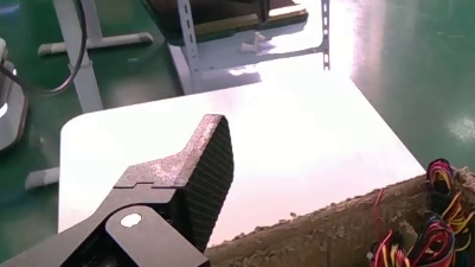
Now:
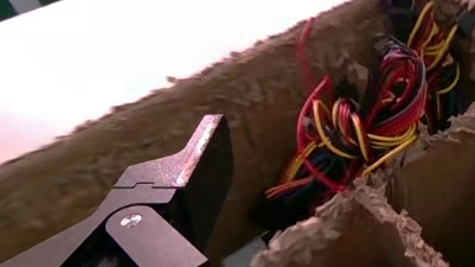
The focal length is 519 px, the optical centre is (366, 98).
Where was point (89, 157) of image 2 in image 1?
[239, 257]
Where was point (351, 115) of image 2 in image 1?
[404, 258]
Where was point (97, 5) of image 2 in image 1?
[173, 114]
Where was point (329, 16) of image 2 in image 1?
[394, 188]
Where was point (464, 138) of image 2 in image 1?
out of view
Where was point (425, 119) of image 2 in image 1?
out of view
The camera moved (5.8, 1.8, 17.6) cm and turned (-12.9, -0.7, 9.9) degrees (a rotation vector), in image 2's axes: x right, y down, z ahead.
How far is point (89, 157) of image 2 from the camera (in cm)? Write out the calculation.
Match in image 1: (239, 257)
Lens distortion: small
With the camera's turn undone = (239, 257) rotated by (12.9, 0.7, -9.9) degrees = (269, 154)
Disparity in x = 269 − 89 = 180 px
Pixels from centre = 269 − 366 = -97 px
Depth = (focal length × move right − pixels from centre × move ahead) / disparity = (519 × 5.8 − (-97) × 17.6) / 180 = (3010.2 − (-1707.2)) / 180 = 4717.4 / 180 = 26.2 cm
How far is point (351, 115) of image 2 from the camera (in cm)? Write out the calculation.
Match in image 1: (404, 258)
Lens distortion: small
With the camera's turn undone = (404, 258) rotated by (12.9, 0.7, -9.9) degrees = (425, 128)
Disparity in x = 425 − 351 = 74 px
Pixels from centre = 425 − 366 = 59 px
Depth = (focal length × move right − pixels from centre × move ahead) / disparity = (519 × 5.8 − 59 × 17.6) / 74 = (3010.2 − 1038.4) / 74 = 1971.8 / 74 = 26.6 cm
